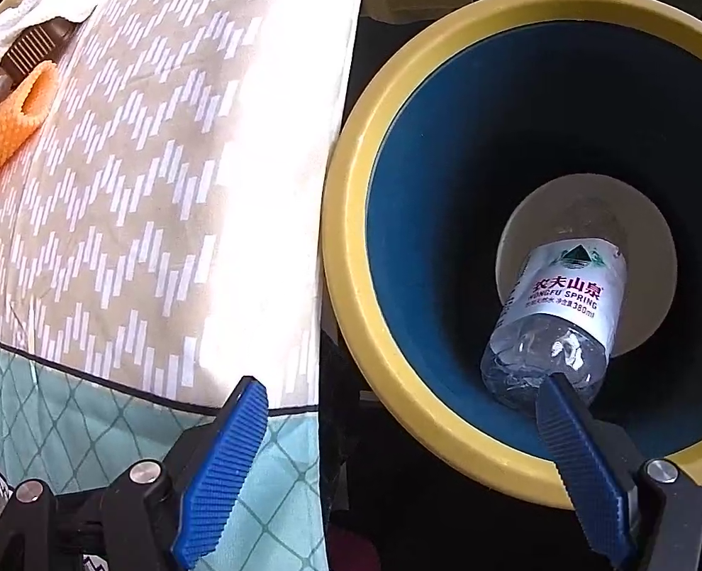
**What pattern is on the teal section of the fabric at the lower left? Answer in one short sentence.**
It has a criss-cross diamond pattern of darker lines.

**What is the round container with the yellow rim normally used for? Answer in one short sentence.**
It is normally used for holding rubbish.

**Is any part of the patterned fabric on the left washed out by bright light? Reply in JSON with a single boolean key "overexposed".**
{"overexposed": true}

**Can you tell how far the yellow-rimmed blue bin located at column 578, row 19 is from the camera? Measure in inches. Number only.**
6.4

